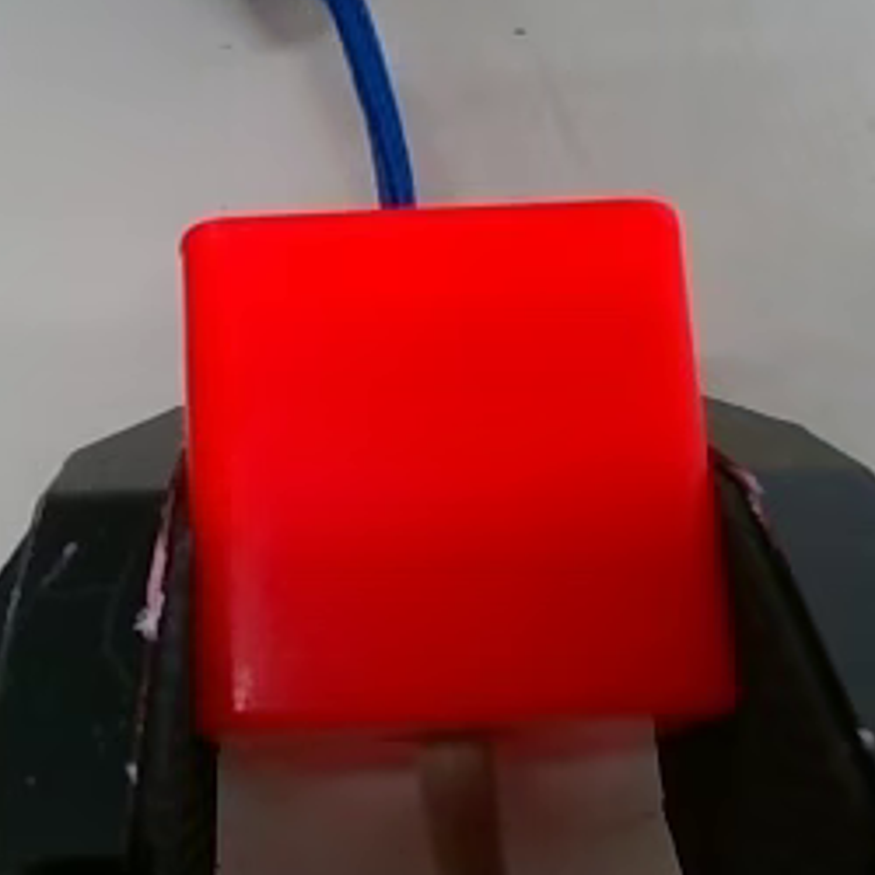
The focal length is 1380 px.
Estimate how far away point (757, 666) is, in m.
0.07
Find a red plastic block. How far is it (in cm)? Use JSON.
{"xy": [446, 428], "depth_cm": 7.6}
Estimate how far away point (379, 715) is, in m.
0.07
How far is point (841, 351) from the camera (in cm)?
10.7
